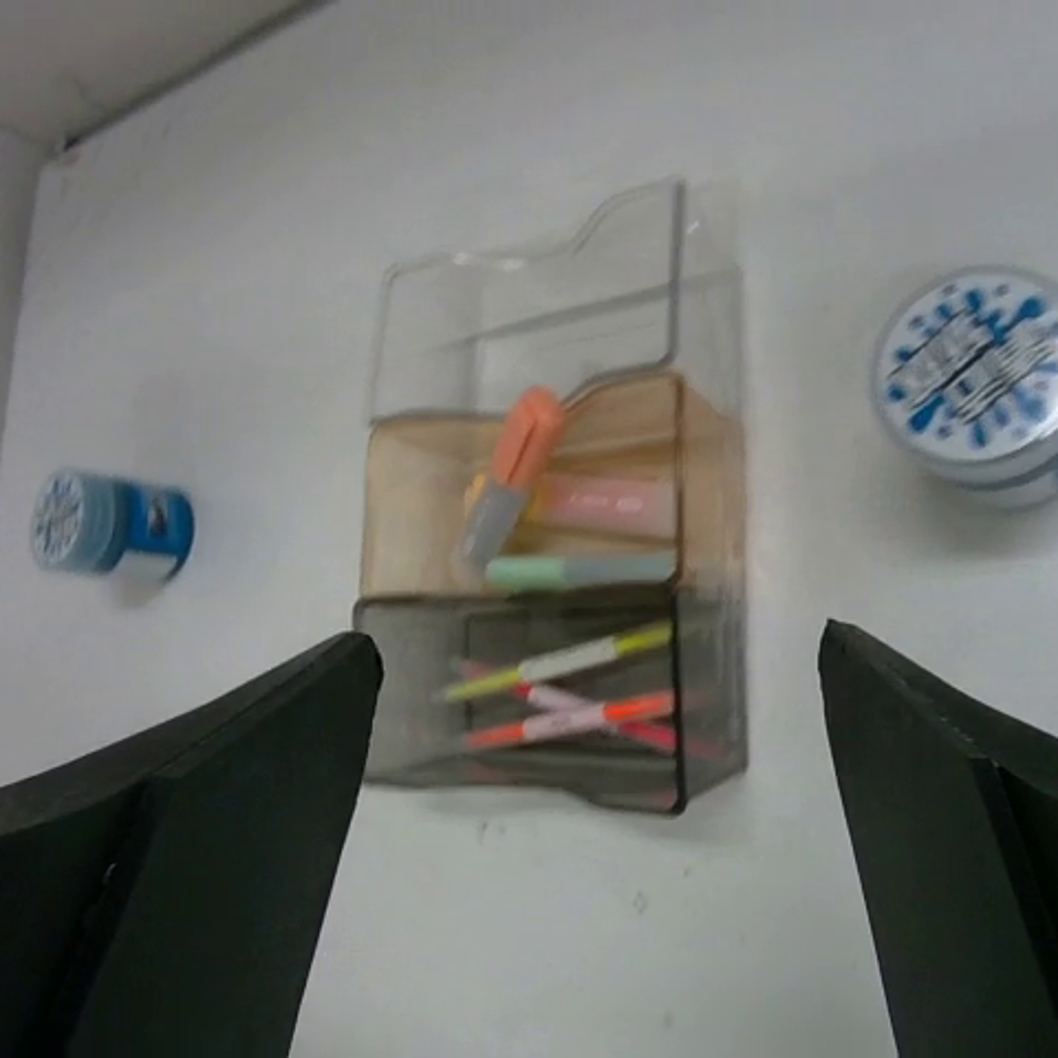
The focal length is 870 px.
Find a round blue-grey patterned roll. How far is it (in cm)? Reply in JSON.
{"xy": [988, 391], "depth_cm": 25.5}
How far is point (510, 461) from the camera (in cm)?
36.3
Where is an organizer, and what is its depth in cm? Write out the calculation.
Pixel: (616, 314)
Edges: (366, 499), (742, 496)
Size in the image = √((742 − 366)² + (499 − 496)²) = 376 px
Physical size ≈ 16.8 cm
Distance from the camera = focal length × physical size / size in the image = 870 × 16.8 / 376 = 38.9 cm
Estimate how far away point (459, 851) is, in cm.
41.8
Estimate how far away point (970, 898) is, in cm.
8.5
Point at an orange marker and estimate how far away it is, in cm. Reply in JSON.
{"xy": [532, 428], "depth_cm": 35.1}
